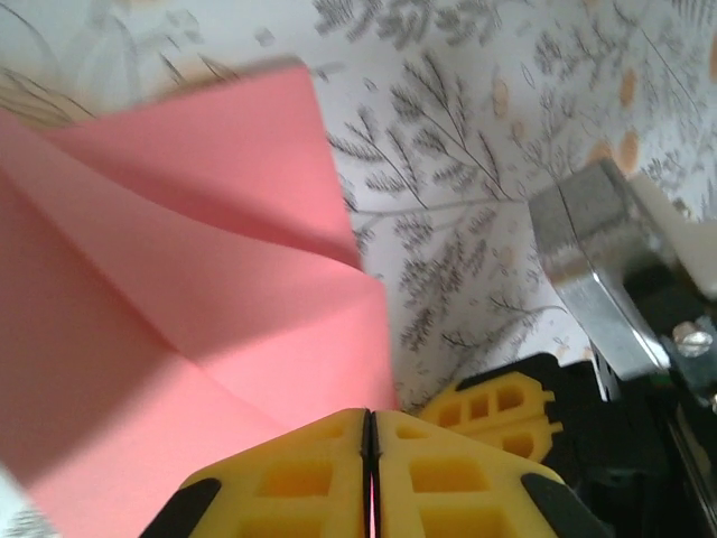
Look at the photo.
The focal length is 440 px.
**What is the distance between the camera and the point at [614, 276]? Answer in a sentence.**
Along the camera's viewing axis, the point at [614, 276] is 3.4 inches out.

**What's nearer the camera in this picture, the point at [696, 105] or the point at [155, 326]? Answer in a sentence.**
Looking at the point at [696, 105] and the point at [155, 326], what sits nearer the lens is the point at [155, 326].

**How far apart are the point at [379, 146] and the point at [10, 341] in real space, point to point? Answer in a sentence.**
The segment joining the point at [379, 146] and the point at [10, 341] has a length of 4.2 inches.

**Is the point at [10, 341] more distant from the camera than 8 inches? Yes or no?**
no

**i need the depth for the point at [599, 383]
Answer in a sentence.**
The distance between the lens and the point at [599, 383] is 5.6 inches.

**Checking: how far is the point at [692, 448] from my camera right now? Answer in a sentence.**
The range from the camera to the point at [692, 448] is 4.4 inches.

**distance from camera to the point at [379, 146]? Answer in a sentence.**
Along the camera's viewing axis, the point at [379, 146] is 5.5 inches out.

